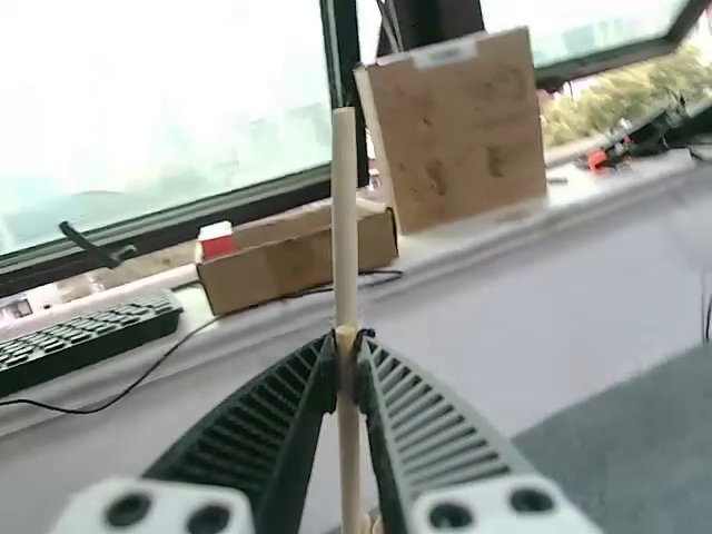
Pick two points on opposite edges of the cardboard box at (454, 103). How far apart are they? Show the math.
Physical size: about 19.4 cm
Edges: (439, 44), (481, 211)
Apparent size = sqrt((481 - 439)^2 + (211 - 44)^2) = 172 px
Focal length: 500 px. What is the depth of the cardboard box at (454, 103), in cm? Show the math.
Distance = focal length * physical size / apparent size = 500 * 19.4 / 172 = 56.4 cm
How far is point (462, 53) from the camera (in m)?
0.55
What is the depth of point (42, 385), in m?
0.42
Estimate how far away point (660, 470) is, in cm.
53.9
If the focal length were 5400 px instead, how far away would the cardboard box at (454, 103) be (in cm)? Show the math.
Distance = focal length * physical size / apparent size = 5400 * 19.4 / 172 = 609.1 cm
